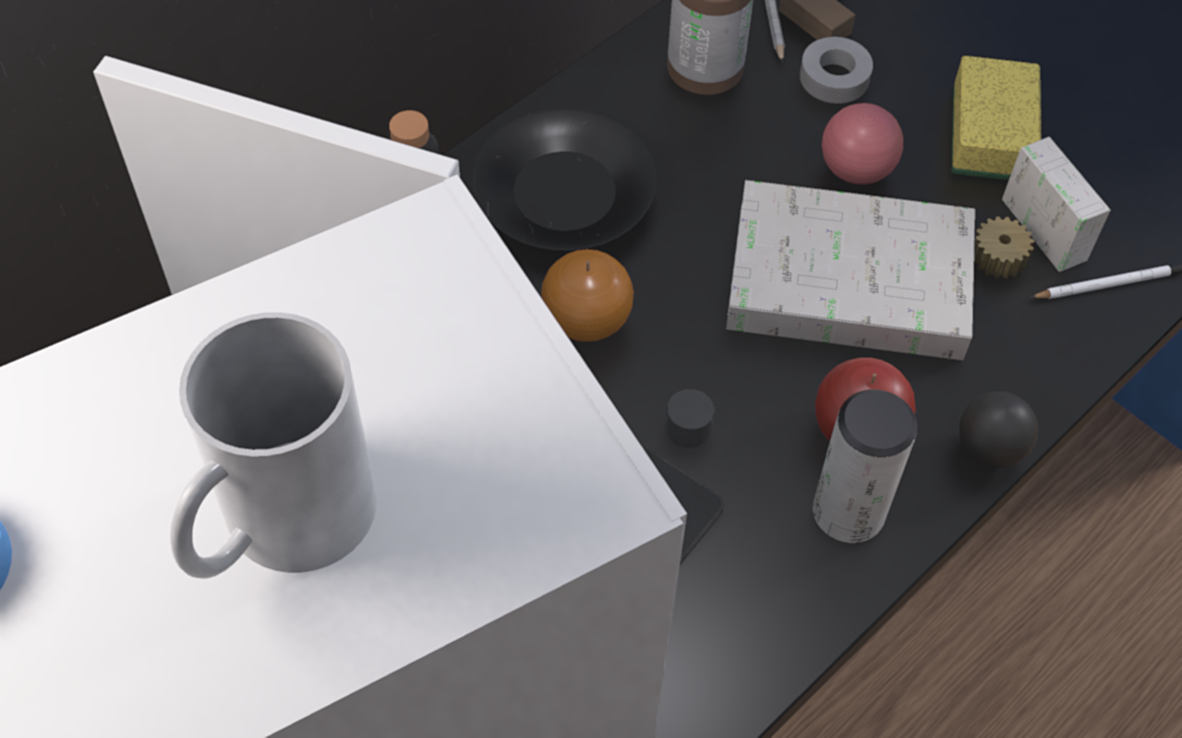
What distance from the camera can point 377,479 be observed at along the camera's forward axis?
798 mm

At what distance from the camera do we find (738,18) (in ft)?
4.353

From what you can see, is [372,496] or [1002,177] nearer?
[372,496]

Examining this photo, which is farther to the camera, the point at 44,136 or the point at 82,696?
the point at 44,136

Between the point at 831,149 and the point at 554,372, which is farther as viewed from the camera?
the point at 831,149

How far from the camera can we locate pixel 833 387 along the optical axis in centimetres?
116.1

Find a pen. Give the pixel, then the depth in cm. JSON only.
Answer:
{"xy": [1110, 281], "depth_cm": 128.0}

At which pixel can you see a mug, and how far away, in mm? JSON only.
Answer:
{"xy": [270, 407], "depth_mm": 772}

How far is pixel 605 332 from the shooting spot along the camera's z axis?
1218 mm

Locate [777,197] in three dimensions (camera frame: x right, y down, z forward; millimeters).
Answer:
(152, -139, 1291)

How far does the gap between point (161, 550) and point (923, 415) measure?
0.644 m

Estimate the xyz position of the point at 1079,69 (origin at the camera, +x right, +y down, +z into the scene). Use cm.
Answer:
(43.6, -26.8, 141.8)

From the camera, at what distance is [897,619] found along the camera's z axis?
74.62 inches

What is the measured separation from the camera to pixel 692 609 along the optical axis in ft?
3.694

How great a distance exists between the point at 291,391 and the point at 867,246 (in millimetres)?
629

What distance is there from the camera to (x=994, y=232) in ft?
4.225

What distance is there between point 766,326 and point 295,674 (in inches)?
23.74

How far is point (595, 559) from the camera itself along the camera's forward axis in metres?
0.775

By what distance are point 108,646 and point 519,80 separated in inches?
48.95
